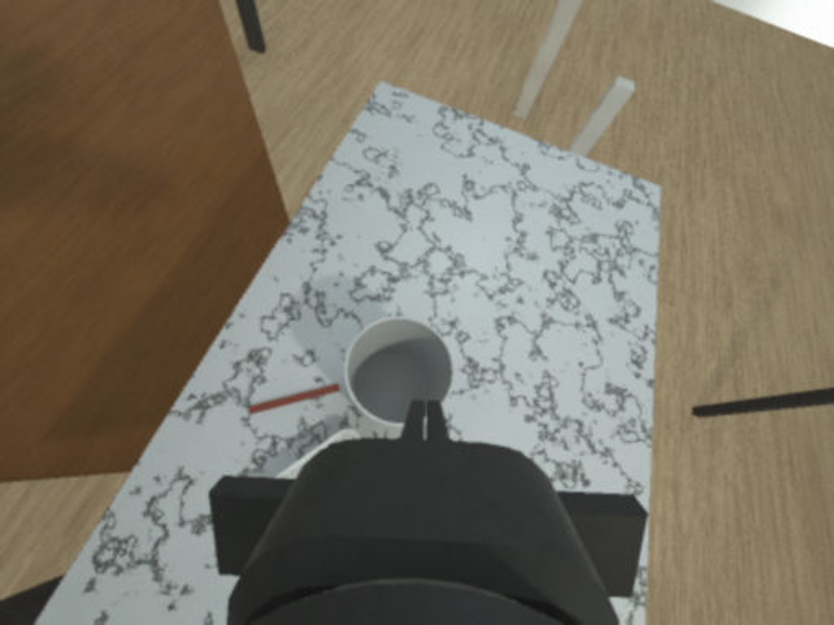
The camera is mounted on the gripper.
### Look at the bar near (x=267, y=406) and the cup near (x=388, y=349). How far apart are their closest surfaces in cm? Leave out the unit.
1.4

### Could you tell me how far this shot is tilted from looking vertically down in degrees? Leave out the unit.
24

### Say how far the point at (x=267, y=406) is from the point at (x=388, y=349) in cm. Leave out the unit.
14.4

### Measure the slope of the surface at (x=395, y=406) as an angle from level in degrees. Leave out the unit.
0

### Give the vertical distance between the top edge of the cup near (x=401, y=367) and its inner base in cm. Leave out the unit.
9.9

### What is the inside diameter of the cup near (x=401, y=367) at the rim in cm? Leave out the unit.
9.4

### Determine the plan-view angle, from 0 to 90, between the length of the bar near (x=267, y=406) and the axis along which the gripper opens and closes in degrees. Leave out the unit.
19

